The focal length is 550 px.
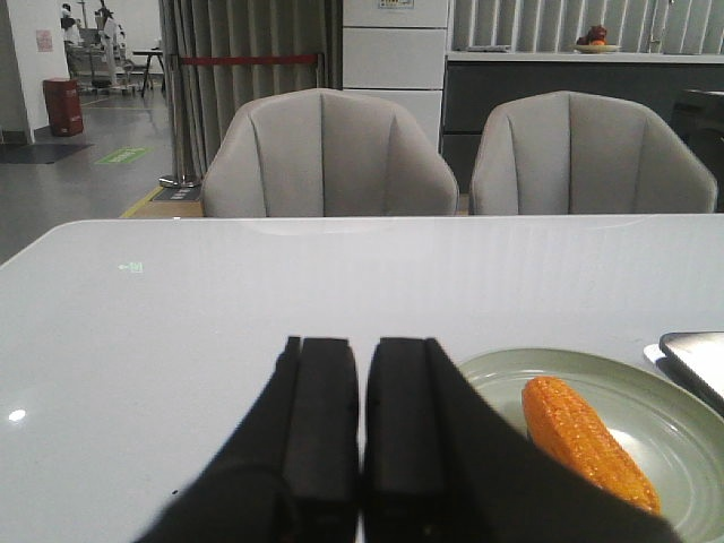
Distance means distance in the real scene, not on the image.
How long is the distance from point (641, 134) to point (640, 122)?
0.024 metres

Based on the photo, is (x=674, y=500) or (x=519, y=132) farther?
(x=519, y=132)

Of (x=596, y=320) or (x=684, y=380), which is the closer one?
(x=684, y=380)

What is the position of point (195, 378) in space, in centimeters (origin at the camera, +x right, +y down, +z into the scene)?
(-13.9, 10.9, 46.0)

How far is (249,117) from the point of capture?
1.091 meters

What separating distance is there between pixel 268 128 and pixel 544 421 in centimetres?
87.0

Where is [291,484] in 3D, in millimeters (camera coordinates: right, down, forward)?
(-9, 31, 72)

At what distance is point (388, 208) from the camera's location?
44.40 inches

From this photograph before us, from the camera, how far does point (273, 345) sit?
1.674ft

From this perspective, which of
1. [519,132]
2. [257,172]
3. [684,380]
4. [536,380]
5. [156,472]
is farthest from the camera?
[519,132]

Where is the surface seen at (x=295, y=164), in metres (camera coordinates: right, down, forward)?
(-0.136, -0.165, 1.123)

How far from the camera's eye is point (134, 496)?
1.126 feet

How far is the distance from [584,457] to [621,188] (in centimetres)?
97.6

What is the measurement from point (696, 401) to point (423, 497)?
39.2 centimetres

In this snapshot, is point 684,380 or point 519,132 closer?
point 684,380

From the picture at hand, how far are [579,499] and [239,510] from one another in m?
0.038

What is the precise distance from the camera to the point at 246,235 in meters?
0.786

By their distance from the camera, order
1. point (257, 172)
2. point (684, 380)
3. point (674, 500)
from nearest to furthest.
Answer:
point (674, 500) < point (684, 380) < point (257, 172)

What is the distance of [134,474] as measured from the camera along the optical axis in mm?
359

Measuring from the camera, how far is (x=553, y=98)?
120.9 centimetres

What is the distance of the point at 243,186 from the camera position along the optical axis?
1049 mm

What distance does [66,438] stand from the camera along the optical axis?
39.0cm

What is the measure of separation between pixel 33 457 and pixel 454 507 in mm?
395
